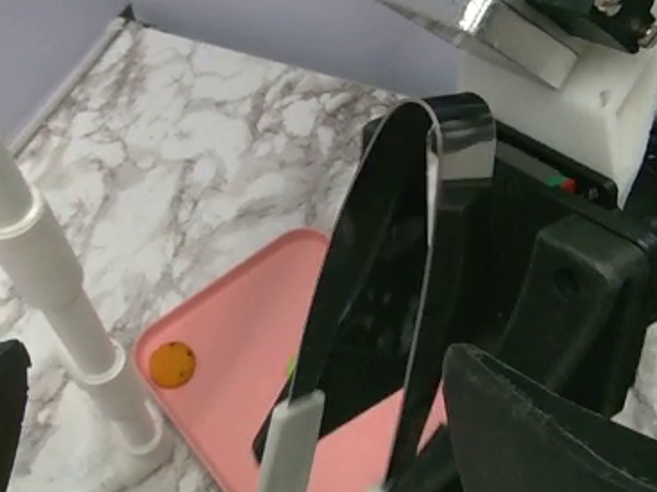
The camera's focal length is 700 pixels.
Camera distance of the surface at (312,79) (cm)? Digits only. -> 81.9
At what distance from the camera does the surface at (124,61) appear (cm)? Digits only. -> 84.8
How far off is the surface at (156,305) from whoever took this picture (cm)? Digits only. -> 65.3
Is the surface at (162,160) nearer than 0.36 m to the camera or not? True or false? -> False.
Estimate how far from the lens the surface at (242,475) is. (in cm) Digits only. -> 55.5
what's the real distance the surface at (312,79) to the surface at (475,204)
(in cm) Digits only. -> 66.5
